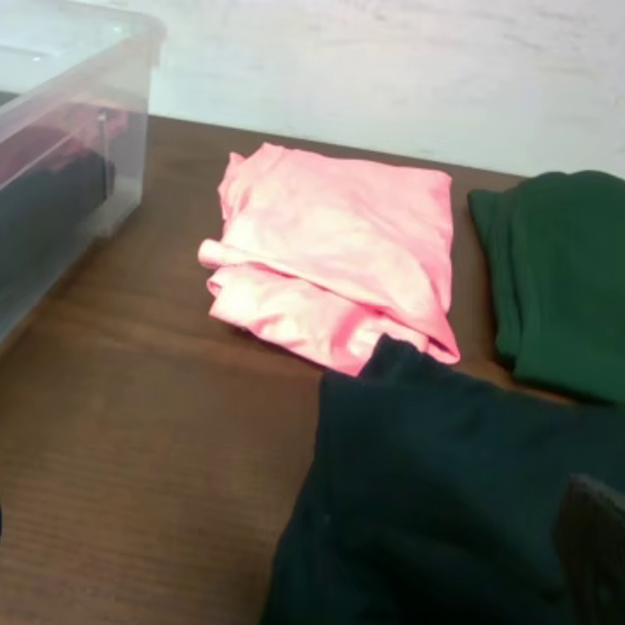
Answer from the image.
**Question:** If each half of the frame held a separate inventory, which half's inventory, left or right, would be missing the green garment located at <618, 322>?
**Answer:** left

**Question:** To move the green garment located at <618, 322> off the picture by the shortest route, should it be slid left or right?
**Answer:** right

